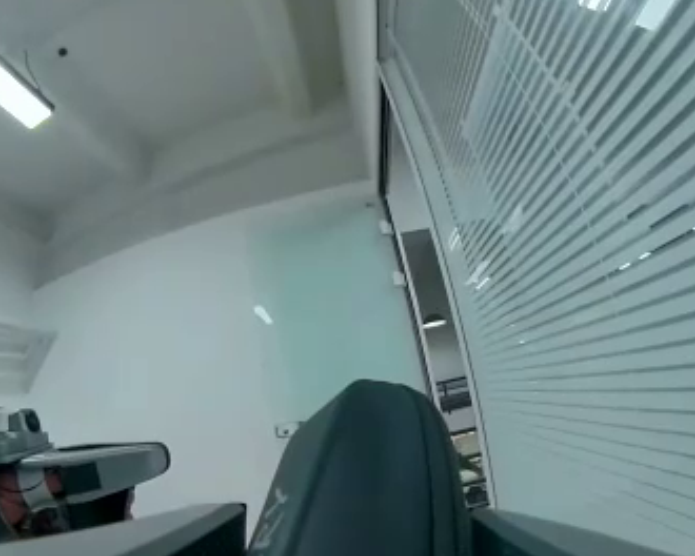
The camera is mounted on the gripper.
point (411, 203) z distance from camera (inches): 84.1
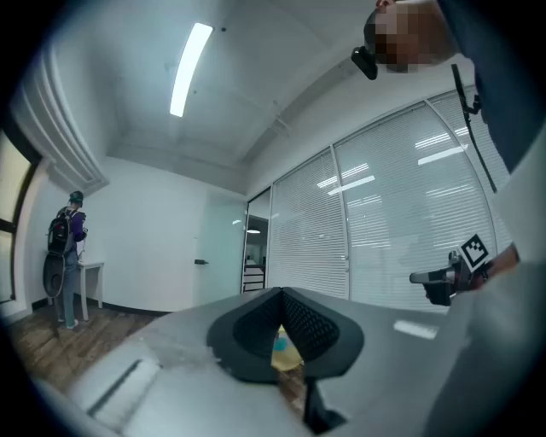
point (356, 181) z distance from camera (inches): 41.5
